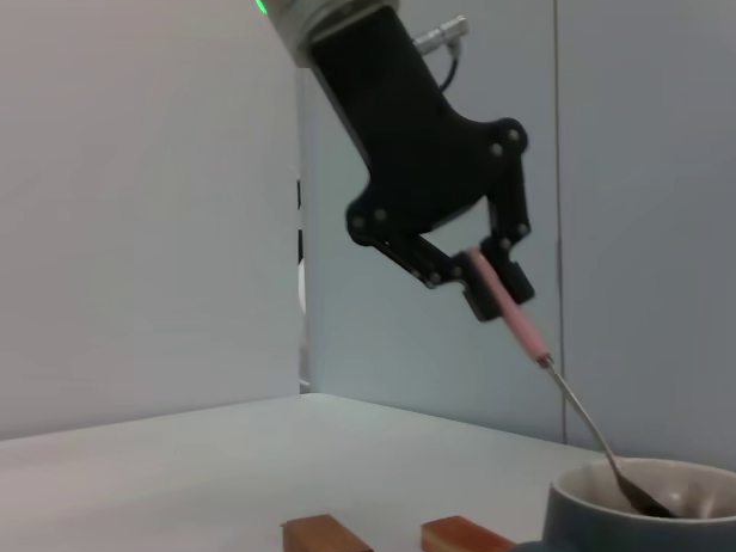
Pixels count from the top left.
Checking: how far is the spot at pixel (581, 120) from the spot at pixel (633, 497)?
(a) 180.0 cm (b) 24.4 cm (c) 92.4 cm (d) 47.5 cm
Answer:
(d) 47.5 cm
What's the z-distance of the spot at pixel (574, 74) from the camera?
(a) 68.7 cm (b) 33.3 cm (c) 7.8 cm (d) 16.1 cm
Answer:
(a) 68.7 cm
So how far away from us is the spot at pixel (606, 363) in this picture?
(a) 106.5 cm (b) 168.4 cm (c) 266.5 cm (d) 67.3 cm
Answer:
(d) 67.3 cm
